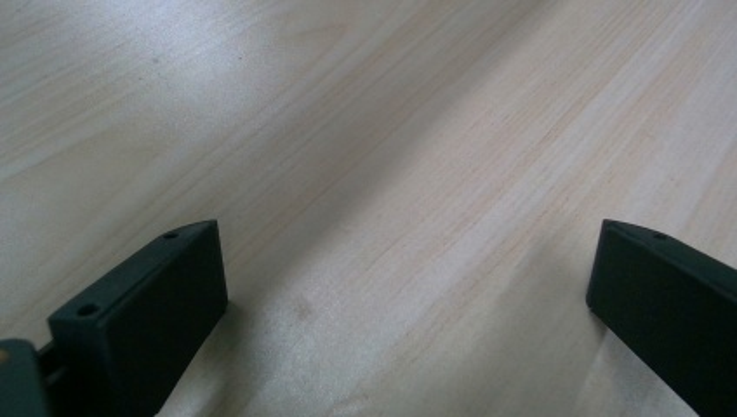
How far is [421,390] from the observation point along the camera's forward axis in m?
0.106

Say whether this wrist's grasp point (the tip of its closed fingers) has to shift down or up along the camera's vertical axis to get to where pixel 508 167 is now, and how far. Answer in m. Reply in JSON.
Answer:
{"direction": "up", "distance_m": 0.023}

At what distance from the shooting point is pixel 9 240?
0.408 feet

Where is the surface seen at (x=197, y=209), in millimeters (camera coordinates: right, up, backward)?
(-60, 0, -131)

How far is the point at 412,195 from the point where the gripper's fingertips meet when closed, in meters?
0.024

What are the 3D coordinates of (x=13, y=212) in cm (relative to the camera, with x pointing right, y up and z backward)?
(-12.3, -0.1, -12.9)

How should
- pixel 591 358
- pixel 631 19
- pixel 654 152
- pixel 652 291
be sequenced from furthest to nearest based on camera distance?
1. pixel 631 19
2. pixel 654 152
3. pixel 591 358
4. pixel 652 291

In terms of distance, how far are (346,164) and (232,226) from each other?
0.046 m

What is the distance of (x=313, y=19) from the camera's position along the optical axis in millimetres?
179

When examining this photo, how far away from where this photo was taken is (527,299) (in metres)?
0.117

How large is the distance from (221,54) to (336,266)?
11.4 cm

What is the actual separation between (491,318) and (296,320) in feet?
0.194

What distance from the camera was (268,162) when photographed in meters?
0.140

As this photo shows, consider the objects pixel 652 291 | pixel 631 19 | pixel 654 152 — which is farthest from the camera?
pixel 631 19

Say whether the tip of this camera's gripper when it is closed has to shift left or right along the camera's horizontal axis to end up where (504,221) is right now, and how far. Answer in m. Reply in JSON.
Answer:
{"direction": "right", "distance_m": 0.037}

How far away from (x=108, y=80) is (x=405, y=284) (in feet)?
0.495

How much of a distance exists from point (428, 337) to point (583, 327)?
47 mm

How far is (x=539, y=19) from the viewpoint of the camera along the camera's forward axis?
18.0cm

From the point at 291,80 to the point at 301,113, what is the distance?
0.020 m

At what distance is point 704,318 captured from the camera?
65 mm

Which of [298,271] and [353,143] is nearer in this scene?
[298,271]

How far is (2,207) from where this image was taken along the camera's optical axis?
0.427 feet

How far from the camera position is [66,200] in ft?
0.432

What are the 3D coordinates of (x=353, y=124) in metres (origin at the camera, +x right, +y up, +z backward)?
(-0.006, 0.033, -0.148)

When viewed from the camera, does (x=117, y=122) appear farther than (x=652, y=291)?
Yes

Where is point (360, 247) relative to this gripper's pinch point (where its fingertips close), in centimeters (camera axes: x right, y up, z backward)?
(-1.2, -0.5, -1.1)
